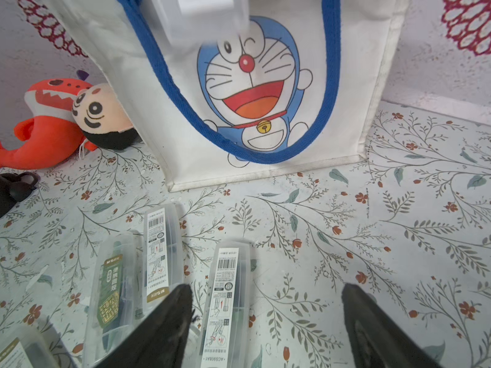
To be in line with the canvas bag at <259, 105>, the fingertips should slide 1.3 centimeters left.
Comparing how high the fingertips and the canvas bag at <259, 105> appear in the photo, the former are lower.
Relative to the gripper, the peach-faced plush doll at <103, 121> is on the left.
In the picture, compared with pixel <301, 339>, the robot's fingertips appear higher.
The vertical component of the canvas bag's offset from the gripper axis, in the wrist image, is 5.2 centimeters up.
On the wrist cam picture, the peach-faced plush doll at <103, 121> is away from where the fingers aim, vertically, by 1.5 centimeters up.
